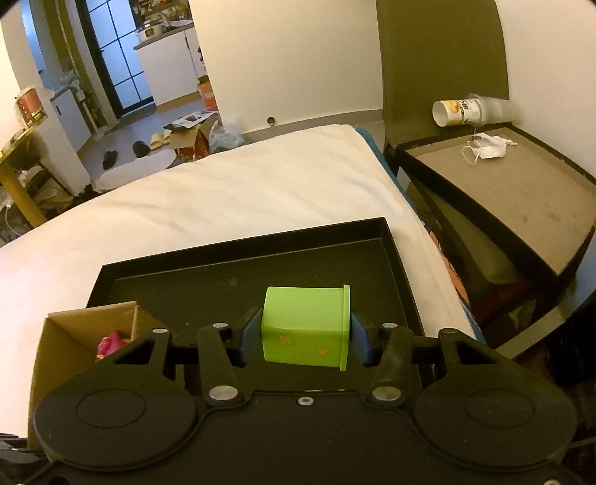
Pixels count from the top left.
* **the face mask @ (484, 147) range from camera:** 42.5 centimeters
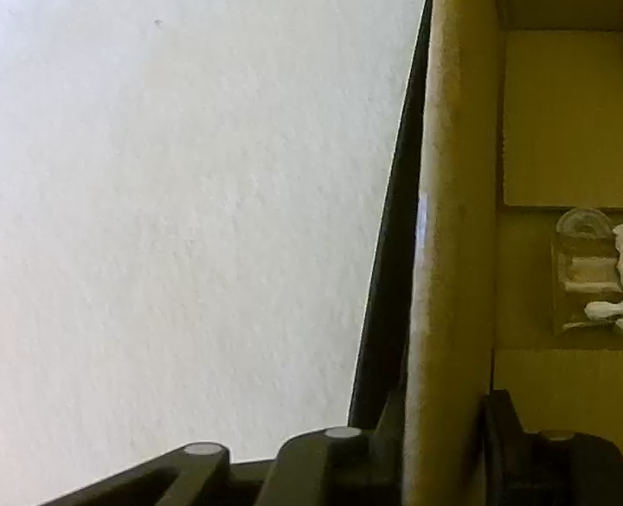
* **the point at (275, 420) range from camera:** 19.3 centimeters
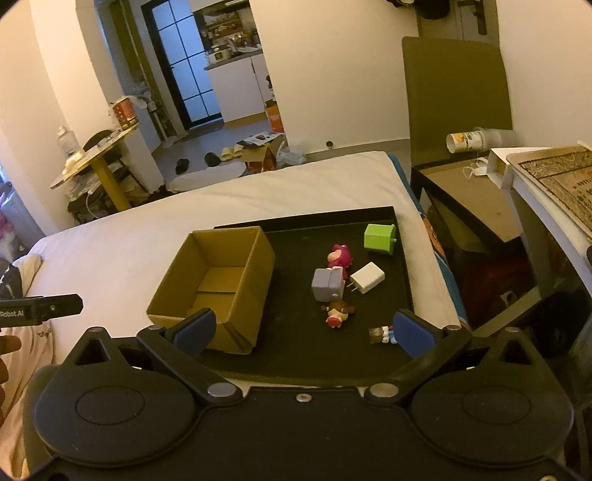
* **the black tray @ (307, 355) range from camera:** 35.3 centimeters
